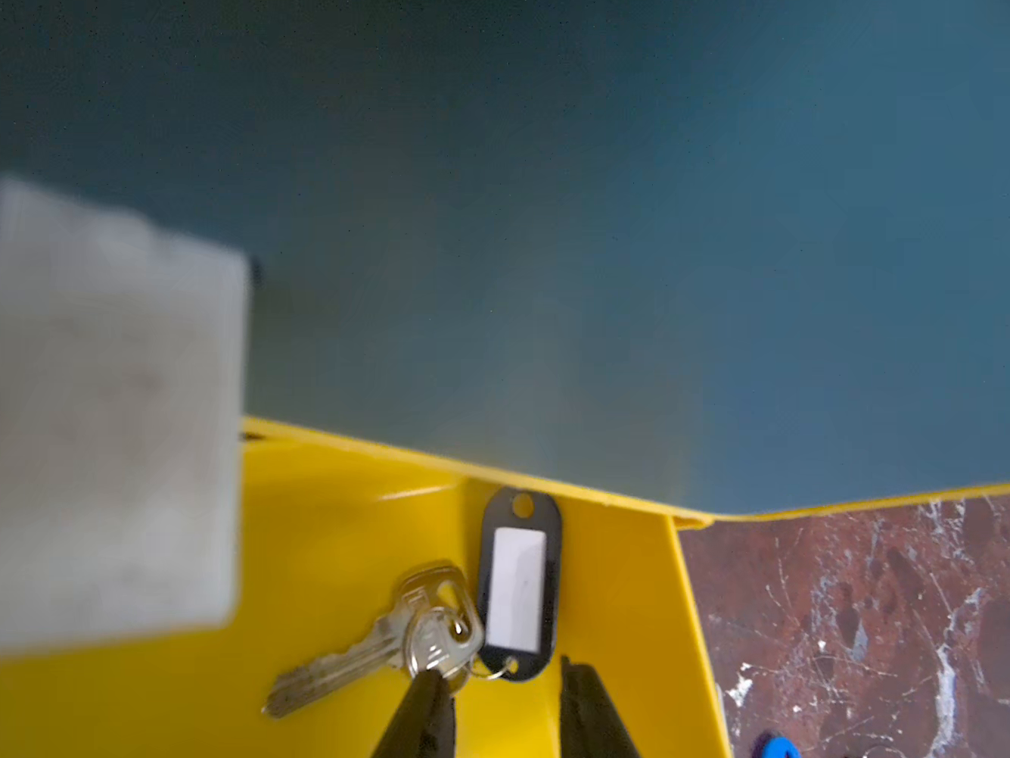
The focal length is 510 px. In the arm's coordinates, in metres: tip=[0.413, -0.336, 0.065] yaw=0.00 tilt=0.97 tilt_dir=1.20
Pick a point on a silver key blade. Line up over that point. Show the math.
Silver key blade: at (324, 675)
Going straight down, the gripper lands at: (423, 676)
Gap right in the picture ≈ -0.026 m
Gap up in the picture ≈ 0.002 m
Picture right, in the arm's axes = (cos(yaw), sin(yaw)) = (cos(0.00), sin(0.00)) = (1.000, 0.000)
Picture up, in the arm's axes = (-sin(yaw), cos(yaw)) = (0.000, 1.000)
Move = gap right * picture right + gap up * picture up = -0.026 * (1.000, 0.000) + 0.002 * (0.000, 1.000) = (-0.026, 0.002) m
New position = tip + move = (0.413, -0.336) + (-0.026, 0.002) = (0.387, -0.334) m
Length of the move = sqrt((-0.026)^2 + 0.002^2) = 0.026 m
Lined up to begin with (within 0.02 m)? 0.026 >= 0.02, so no
